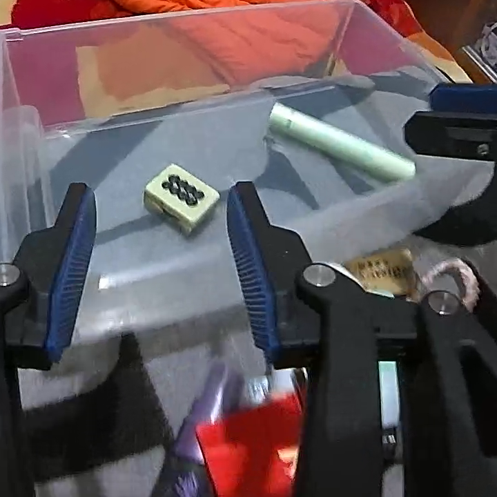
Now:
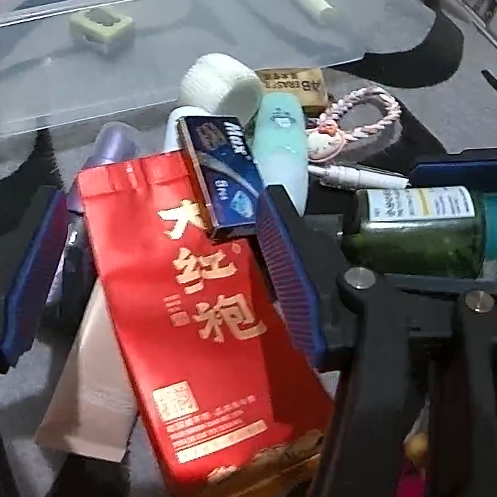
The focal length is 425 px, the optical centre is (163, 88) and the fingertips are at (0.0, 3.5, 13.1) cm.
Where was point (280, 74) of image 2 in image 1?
[373, 261]
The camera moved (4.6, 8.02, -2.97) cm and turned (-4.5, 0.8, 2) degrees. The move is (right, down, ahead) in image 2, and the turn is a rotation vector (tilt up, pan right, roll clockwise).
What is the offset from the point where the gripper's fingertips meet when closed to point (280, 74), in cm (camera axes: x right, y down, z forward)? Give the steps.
In image 1: (373, 261)
Lens distortion: too large to triangulate
Depth by eye ≈ 22.8 cm
Right of the camera = (x − centre x) × depth / focal length = (280 − 163) × 22.8 / 425 = 6.3 cm
Down from the camera = (y − centre y) × depth / focal length = (74 − 88) × 22.8 / 425 = -0.8 cm
From the fingertips = (right, down, depth) − fingertips = (6.3, -0.8, 22.8) − (0.0, 3.5, 13.1) = (6.3, -4.3, 9.7) cm
Between the fingers? no
